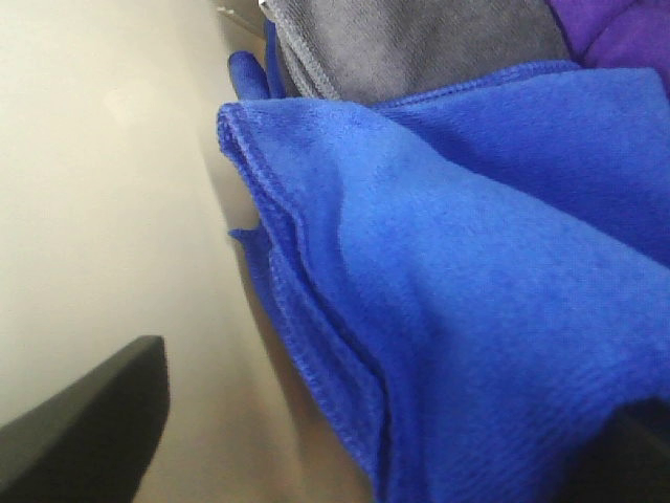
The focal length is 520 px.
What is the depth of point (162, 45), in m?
0.212
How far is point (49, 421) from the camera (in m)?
0.081
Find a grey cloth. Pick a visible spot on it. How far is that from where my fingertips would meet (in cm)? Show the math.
Where the fingertips would meet: at (336, 369), depth ≈ 12.0 cm
Grey cloth: at (420, 42), depth ≈ 17.8 cm
Ahead = object depth - fingertip depth = 17.8 - 12.0 = 5.8 cm
Right of the fingertips ≈ 2.9 cm
Down from the fingertips ≈ -9.6 cm
Total distance = √(ahead² + right² + down²) = √(5.8² + 2.9² + (-9.6)²) = 11.6 cm
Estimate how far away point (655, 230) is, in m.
0.143
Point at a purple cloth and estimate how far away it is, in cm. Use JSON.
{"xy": [617, 26], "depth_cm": 17.6}
